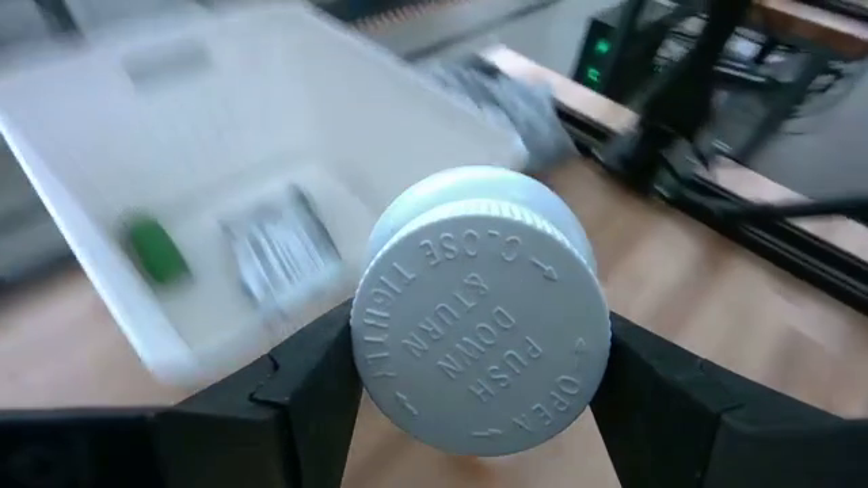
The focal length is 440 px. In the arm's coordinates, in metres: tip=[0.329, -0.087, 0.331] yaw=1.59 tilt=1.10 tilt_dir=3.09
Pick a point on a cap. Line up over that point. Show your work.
Cap: at (483, 326)
Spot straight below the gripper: (477, 324)
Offset right in the picture ≈ -0.004 m
Offset up in the picture ≈ -0.015 m
Picture right, in the arm's axes = (cos(yaw), sin(yaw)) = (cos(1.59), sin(1.59)) = (-0.019, 1.000)
Picture up, in the arm's axes = (-sin(yaw), cos(yaw)) = (-1.000, -0.019)
Move = offset right × picture right + offset up × picture up = -0.004 × (-0.019, 1.000) + (-0.015) × (-1.000, -0.019) = (0.015, -0.004) m
Target = tip + move = (0.329, -0.087) + (0.015, -0.004) = (0.344, -0.091) m
Distance to move = √(0.015² + (-0.004)²) = 0.016 m
Already lined up (within 0.02 m)? 0.016 < 0.02, so yes
